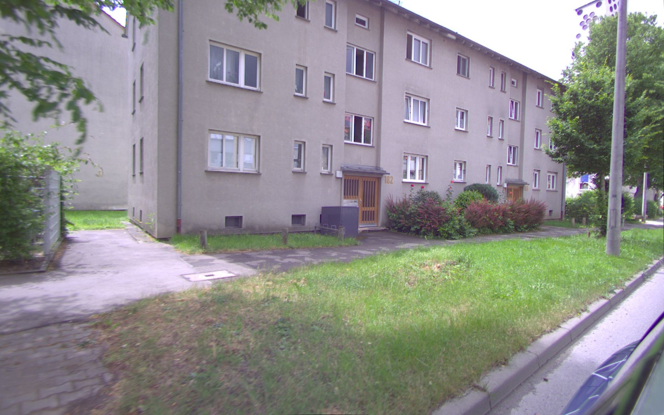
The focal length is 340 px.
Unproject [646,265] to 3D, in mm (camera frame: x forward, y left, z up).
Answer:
(7533, -7003, -1317)

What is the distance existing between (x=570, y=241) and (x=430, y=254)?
652 cm

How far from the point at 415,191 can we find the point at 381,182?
85.2 inches

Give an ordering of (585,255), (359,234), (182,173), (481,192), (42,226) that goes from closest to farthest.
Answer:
1. (42,226)
2. (585,255)
3. (182,173)
4. (359,234)
5. (481,192)

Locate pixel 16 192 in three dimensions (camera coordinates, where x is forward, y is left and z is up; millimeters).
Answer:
(5674, 5139, 182)

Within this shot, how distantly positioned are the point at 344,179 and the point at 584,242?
7.79m

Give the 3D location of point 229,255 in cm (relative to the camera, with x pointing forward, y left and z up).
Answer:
(761, 217, -110)

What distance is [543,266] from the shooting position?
6.64 m

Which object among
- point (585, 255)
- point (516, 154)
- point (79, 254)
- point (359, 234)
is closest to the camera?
point (79, 254)

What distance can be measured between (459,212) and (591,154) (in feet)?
17.6

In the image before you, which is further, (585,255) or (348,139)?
(348,139)

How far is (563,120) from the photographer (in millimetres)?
12000

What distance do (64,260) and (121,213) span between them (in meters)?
14.9

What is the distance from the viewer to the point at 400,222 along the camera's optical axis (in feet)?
45.6

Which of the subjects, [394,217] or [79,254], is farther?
[394,217]

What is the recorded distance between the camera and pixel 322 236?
1105 cm

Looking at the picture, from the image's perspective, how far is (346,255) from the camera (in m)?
8.18

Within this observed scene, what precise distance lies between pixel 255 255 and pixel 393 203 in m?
7.97

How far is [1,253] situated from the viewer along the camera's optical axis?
19.6 feet

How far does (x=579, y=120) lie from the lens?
11331mm

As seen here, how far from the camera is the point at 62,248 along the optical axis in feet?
26.0

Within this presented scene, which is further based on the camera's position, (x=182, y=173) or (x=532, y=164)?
(x=532, y=164)

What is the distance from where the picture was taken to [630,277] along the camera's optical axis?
636cm
